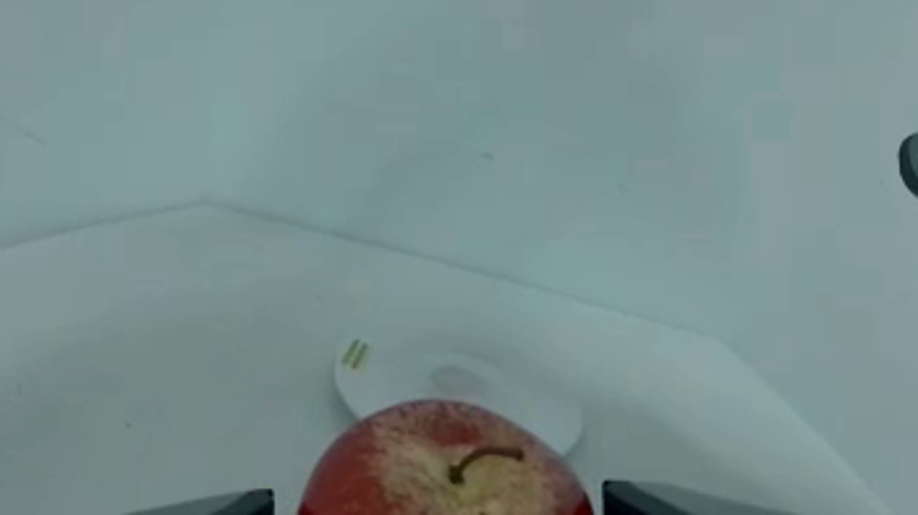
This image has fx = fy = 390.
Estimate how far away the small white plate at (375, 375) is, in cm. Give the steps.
Physical size: about 16.0 cm
Opposite edges: (336, 366), (578, 410)
Size in pixels = sqrt((578 - 336)^2 + (410 - 366)^2) = 246 px
Depth = focal length * physical size / size in pixels = 390 * 16.0 / 246 = 25.4 cm
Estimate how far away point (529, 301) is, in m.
0.465
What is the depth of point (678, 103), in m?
0.438
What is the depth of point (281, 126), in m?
0.493
